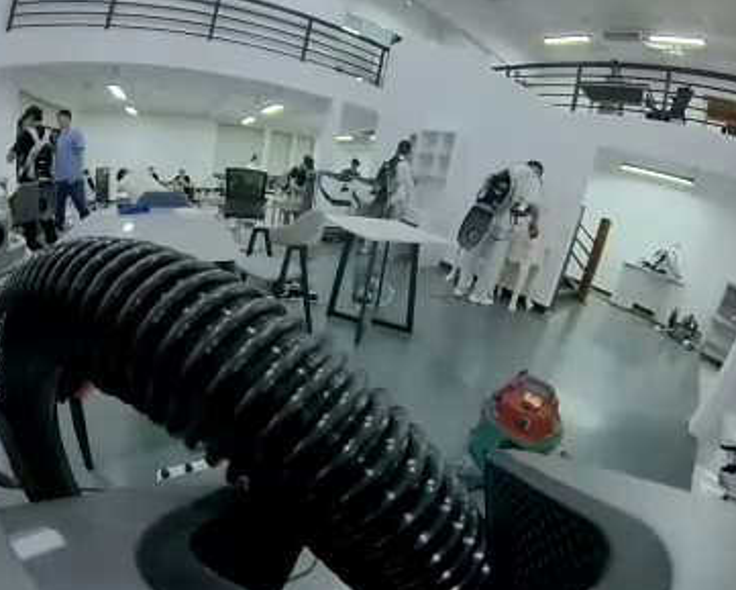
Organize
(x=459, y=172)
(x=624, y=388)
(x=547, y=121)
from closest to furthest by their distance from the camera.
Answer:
(x=624, y=388), (x=547, y=121), (x=459, y=172)

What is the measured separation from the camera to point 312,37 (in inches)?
178.38

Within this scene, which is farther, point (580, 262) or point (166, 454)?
point (580, 262)

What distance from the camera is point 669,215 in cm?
374.5

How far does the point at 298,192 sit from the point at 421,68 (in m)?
2.984

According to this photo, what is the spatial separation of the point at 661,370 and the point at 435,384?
2571mm

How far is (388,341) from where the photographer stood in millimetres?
2177

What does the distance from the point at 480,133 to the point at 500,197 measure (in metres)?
1.380

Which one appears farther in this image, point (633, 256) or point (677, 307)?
point (633, 256)

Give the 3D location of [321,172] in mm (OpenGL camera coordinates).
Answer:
(-747, 1900, -4643)

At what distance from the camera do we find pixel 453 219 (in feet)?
13.494

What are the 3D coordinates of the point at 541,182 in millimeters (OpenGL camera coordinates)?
(1990, 1321, -3157)

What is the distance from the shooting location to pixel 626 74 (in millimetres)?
3381

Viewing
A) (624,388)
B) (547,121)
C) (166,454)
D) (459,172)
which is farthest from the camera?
(459,172)

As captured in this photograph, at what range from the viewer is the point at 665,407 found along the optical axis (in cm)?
168.4

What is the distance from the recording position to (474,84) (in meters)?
3.645

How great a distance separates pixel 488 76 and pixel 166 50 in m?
4.558

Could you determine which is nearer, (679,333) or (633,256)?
(679,333)

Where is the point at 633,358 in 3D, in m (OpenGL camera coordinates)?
(2.660, -0.637, -2.451)

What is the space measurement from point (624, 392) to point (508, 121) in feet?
10.841

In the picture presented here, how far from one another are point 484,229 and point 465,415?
2.045m

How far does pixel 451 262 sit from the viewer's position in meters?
4.371

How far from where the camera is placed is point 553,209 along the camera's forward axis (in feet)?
10.156
